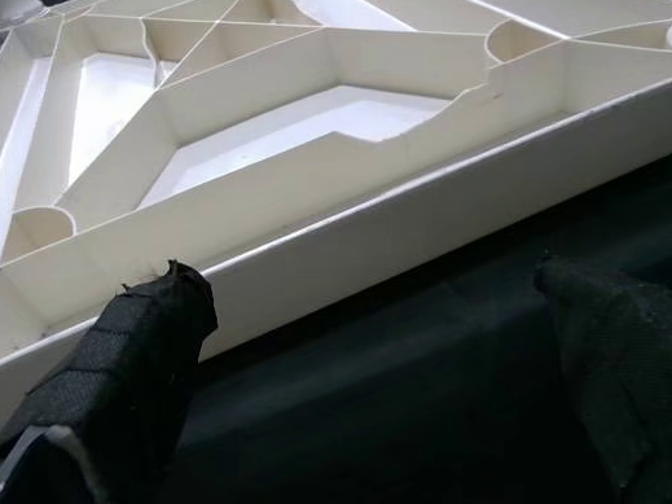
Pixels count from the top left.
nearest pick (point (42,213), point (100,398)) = point (100,398)
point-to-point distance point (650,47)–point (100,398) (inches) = 7.5
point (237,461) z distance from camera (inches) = 5.4
